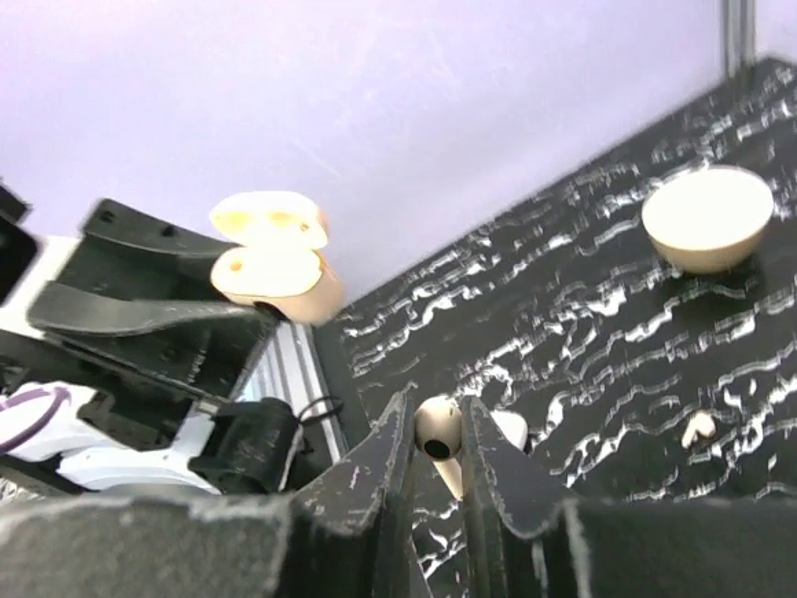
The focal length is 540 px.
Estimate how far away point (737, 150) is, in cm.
64.2
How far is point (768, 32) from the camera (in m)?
0.715
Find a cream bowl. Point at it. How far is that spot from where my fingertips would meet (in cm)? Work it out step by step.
Where the fingertips would meet: at (438, 406), depth ≈ 14.9 cm
Cream bowl: at (706, 216), depth ≈ 55.0 cm
Forward = object depth − fingertip depth = 55.0 − 14.9 = 40.1 cm
Right of the fingertips ≈ 27.1 cm
Down from the fingertips ≈ -14.2 cm
Distance = √(forward² + right² + down²) = √(40.1² + 27.1² + (-14.2)²) = 50.4 cm
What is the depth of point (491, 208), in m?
0.757
